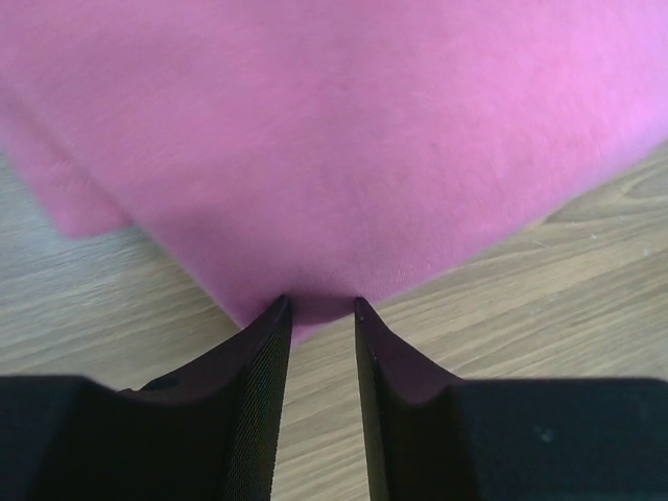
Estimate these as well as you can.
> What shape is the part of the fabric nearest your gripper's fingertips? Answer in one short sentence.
It comes to a pointed corner.
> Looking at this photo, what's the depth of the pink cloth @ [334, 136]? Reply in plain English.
127 millimetres, roughly.
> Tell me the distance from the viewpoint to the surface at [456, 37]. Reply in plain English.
125 millimetres or so.
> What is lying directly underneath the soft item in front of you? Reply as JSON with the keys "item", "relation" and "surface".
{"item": "pink cloth", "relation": "on", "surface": "wood-grain surface"}
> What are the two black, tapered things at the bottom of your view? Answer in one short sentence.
They are the fingers of my gripper.
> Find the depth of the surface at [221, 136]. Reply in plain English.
117 millimetres, roughly.
